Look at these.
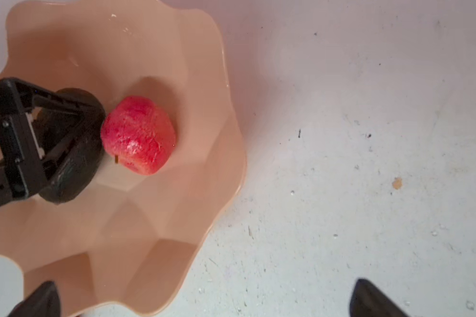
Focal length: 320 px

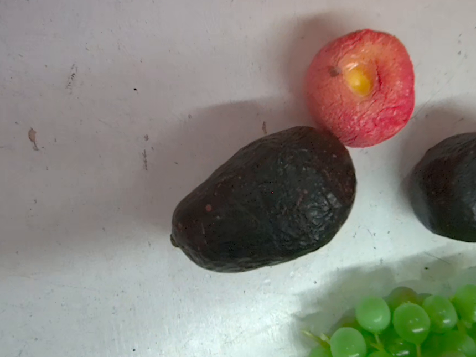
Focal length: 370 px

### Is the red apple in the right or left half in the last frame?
Right.

